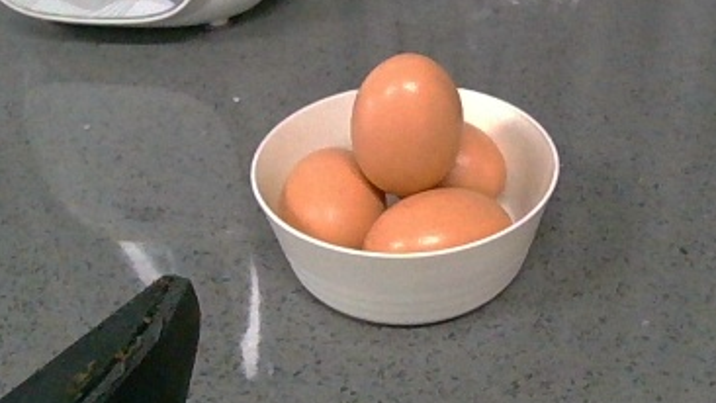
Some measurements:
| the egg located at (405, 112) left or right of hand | Left |
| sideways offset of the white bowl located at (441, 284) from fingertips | Left: 0.7 centimeters |
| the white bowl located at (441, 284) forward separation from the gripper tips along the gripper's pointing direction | 13.1 centimeters |
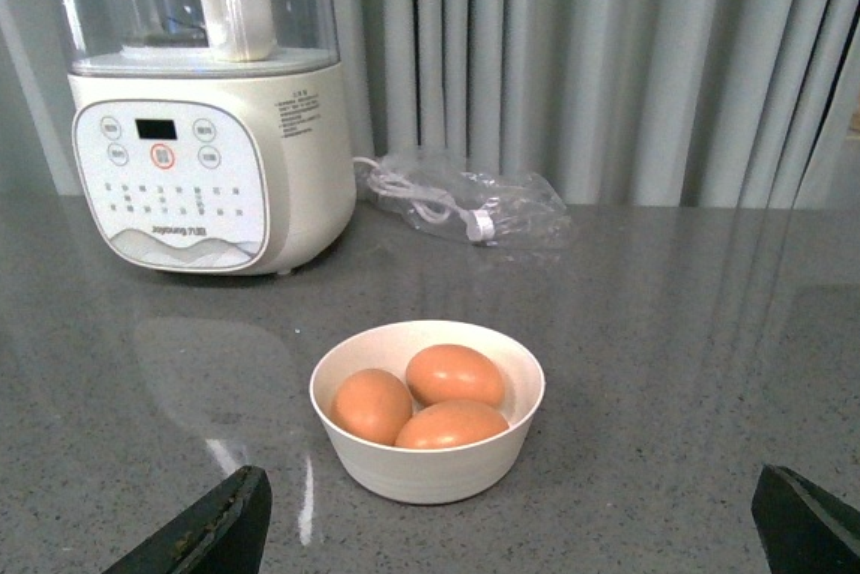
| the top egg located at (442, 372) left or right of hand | Left |
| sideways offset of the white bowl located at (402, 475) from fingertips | Left: 3.1 centimeters |
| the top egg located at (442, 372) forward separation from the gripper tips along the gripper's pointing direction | 19.8 centimeters |
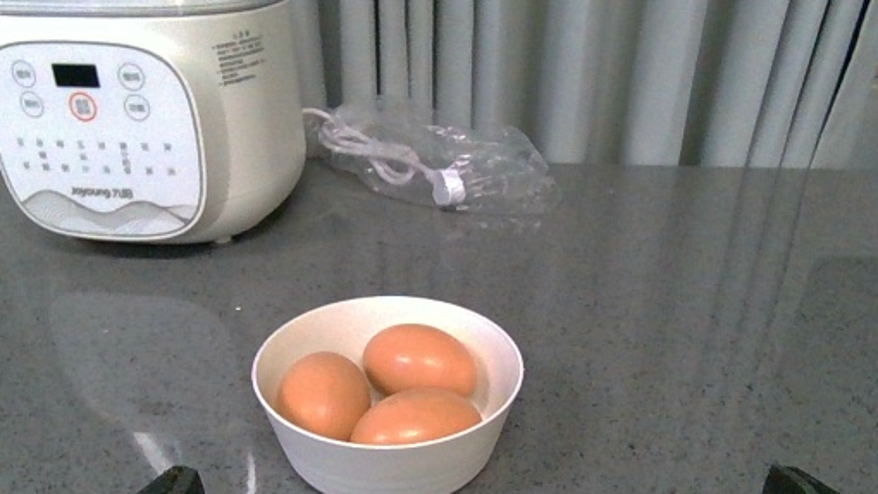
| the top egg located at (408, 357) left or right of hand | Left |
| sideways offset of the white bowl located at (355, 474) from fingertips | Left: 3.1 centimeters |
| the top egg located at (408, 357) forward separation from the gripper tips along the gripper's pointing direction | 19.7 centimeters |
